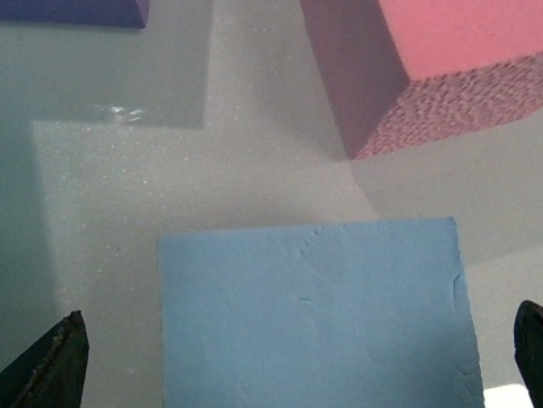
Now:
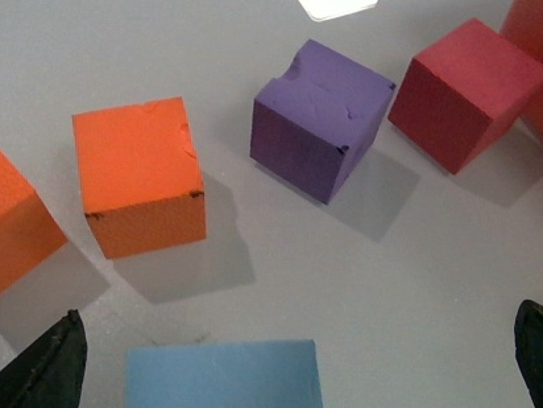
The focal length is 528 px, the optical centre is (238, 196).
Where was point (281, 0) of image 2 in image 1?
out of view
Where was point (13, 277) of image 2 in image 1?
out of view
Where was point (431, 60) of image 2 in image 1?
out of view
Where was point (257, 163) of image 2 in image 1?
out of view
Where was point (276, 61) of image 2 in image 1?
out of view
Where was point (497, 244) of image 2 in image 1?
out of view
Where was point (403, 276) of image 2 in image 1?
out of view
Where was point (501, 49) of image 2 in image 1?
out of view
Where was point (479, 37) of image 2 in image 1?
out of view
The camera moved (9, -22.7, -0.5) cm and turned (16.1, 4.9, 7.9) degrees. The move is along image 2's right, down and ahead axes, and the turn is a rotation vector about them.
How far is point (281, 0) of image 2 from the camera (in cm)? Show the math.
Match in image 1: out of view, so can't triangulate
Estimated depth ≈ 41.5 cm
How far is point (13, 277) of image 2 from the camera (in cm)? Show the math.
Match in image 1: out of view, so can't triangulate
Estimated depth ≈ 29.0 cm
